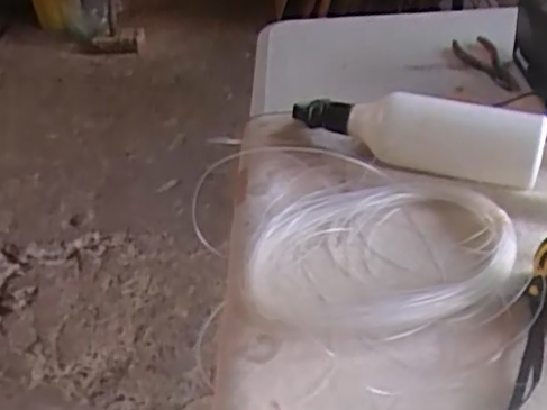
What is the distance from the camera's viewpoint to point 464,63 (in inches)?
30.67

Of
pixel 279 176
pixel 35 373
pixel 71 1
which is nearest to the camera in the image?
pixel 279 176

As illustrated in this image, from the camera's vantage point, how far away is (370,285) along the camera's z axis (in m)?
0.529

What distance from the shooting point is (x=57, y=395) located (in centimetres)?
142.7

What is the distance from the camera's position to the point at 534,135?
56.2cm

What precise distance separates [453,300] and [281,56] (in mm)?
433

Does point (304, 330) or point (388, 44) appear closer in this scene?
point (304, 330)

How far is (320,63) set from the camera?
0.804 m

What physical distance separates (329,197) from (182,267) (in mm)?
1156

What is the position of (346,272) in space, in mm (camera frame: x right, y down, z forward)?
(58, 53, 542)

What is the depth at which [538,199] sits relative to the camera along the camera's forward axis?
22.44 inches

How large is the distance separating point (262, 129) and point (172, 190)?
3.831 feet

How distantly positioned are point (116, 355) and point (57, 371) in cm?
12.0

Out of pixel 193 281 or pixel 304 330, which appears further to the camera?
pixel 193 281

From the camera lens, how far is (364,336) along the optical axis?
48.2 centimetres

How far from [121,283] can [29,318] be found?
0.213 meters

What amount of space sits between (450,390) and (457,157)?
0.729ft

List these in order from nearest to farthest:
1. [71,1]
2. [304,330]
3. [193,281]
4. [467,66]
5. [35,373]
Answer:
[304,330]
[467,66]
[35,373]
[193,281]
[71,1]

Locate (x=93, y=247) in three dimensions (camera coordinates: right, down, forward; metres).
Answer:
(-0.452, 0.107, 1.786)

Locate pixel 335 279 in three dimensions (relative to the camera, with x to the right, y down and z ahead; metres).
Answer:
(0.048, 0.058, 0.536)

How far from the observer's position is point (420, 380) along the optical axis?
46.0 centimetres

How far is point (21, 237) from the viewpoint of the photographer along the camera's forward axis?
1857 mm

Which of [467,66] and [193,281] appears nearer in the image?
[467,66]
